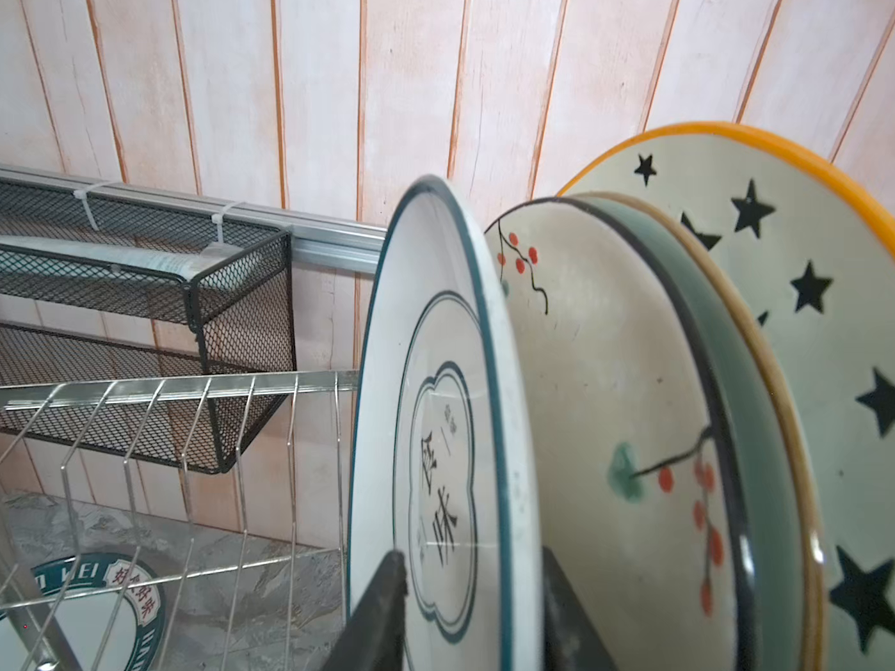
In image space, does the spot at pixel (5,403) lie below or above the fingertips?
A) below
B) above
B)
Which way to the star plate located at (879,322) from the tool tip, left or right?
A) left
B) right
B)
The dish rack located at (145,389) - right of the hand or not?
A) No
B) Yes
A)
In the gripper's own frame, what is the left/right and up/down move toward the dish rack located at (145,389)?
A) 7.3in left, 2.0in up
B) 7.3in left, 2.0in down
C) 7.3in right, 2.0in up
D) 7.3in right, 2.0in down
B)
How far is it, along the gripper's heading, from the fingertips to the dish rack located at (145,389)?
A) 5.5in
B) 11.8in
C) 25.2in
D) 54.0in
A)
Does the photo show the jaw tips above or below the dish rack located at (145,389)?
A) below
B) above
A)
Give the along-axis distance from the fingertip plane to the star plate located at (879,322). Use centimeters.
1.9cm.
